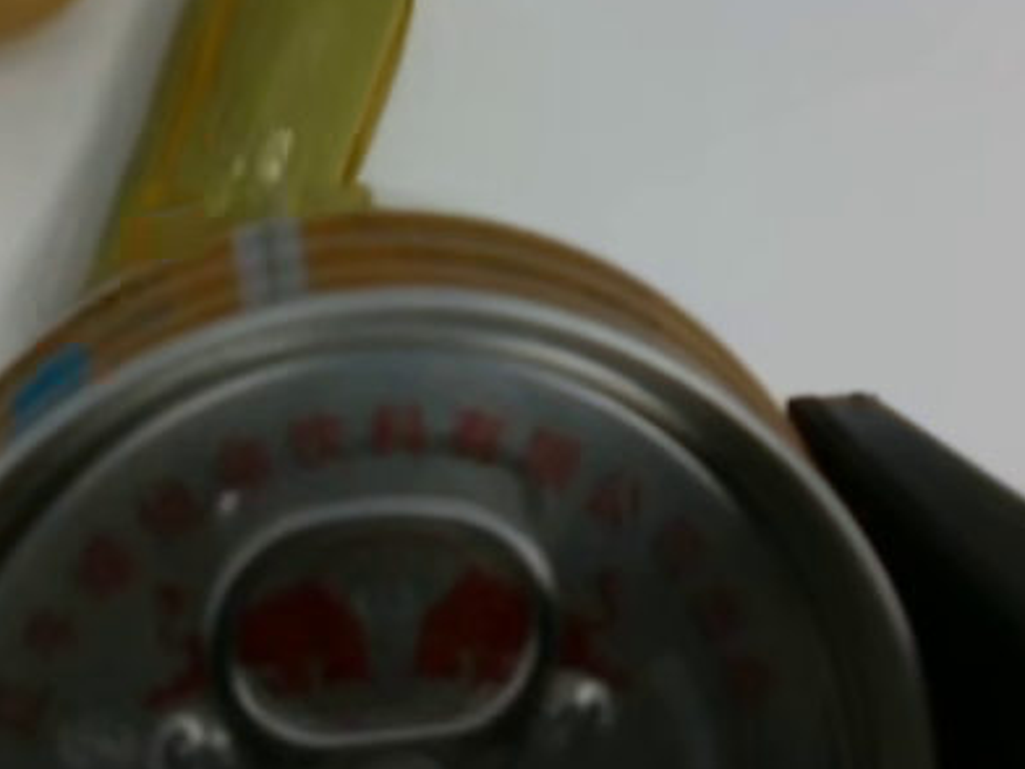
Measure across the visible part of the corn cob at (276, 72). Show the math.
Physical size: about 4.6 cm
Edge pixels: (174, 36), (381, 109)
Size in the image = sqrt((381 - 174)^2 + (109 - 36)^2) = 219 px
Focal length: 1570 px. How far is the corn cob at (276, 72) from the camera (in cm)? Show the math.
Depth = focal length * physical size / size in the image = 1570 * 4.6 / 219 = 33.0 cm
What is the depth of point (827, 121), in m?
0.36
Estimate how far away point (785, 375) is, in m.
0.35
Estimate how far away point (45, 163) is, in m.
0.34
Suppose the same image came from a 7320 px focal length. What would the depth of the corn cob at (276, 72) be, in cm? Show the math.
Depth = focal length * physical size / size in the image = 7320 * 4.6 / 219 = 153.8 cm
